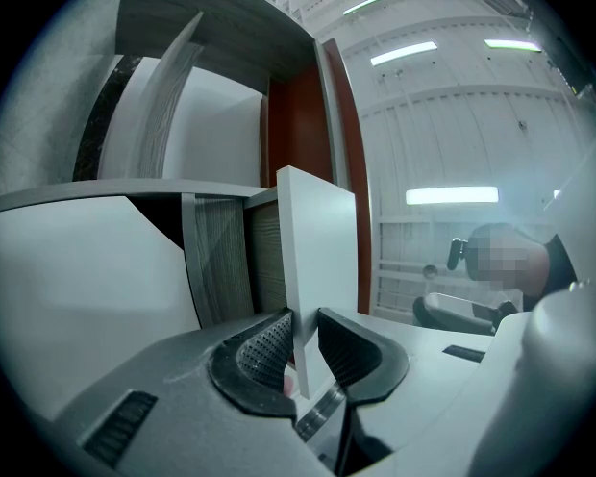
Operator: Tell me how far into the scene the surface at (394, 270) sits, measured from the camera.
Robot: ~211.6 cm
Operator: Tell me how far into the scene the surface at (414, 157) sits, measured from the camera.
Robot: ~166.0 cm
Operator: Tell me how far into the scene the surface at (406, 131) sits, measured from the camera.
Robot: ~164.8 cm
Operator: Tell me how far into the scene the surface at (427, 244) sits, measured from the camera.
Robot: ~173.8 cm
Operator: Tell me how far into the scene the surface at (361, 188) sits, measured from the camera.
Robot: ~32.2 cm
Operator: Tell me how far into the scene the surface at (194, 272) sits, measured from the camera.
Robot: ~11.1 cm
